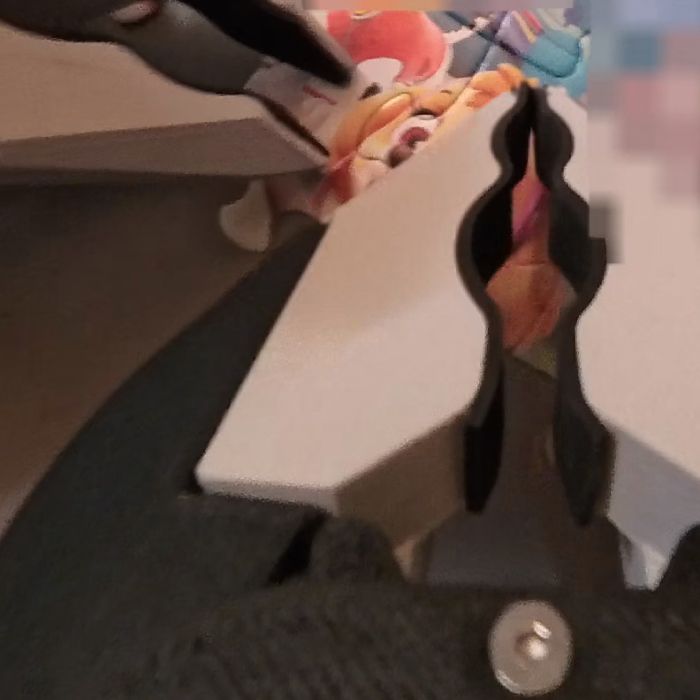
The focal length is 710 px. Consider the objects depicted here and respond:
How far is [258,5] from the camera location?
13.6 cm

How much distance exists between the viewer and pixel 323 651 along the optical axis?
0.06 meters

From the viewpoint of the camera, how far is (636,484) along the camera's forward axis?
0.232 feet

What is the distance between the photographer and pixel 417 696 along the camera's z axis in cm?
5.6

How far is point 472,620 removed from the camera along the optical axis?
2.27 inches

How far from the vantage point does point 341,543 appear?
6.7 cm
